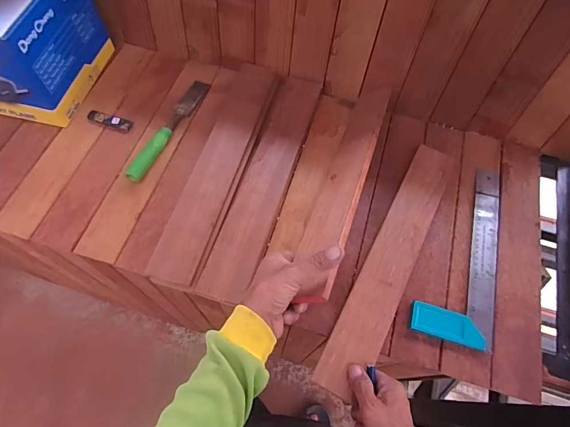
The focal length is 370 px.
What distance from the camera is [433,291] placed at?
1.744 ft

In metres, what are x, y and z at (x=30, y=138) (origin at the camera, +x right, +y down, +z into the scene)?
(-0.426, -0.125, 0.621)

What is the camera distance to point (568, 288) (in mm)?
545

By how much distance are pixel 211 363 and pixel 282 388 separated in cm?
97.9

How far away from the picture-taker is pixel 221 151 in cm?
59.8

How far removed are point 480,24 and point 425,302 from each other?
1.312ft

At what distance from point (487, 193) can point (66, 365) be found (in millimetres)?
1356

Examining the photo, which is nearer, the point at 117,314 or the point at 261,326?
the point at 261,326

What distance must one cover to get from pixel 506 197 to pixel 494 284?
159mm

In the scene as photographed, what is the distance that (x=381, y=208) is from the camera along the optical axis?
0.584 meters

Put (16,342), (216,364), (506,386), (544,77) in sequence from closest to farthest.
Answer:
1. (216,364)
2. (506,386)
3. (544,77)
4. (16,342)

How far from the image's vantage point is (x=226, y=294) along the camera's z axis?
19.40 inches

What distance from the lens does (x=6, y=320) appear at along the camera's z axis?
4.180ft

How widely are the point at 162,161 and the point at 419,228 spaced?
16.64 inches

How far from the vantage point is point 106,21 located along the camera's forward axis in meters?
0.702

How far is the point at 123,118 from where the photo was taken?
25.28 inches

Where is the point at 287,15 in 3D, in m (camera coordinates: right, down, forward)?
(0.005, -0.318, 0.597)

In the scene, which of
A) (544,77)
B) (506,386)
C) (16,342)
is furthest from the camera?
(16,342)

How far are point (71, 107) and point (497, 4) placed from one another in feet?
2.200

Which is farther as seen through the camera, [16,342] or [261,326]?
[16,342]

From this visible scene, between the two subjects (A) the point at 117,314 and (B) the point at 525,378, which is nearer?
(B) the point at 525,378

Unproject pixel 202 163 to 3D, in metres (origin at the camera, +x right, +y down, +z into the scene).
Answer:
(-0.130, -0.079, 0.585)

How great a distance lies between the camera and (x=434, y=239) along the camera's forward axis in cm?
56.6
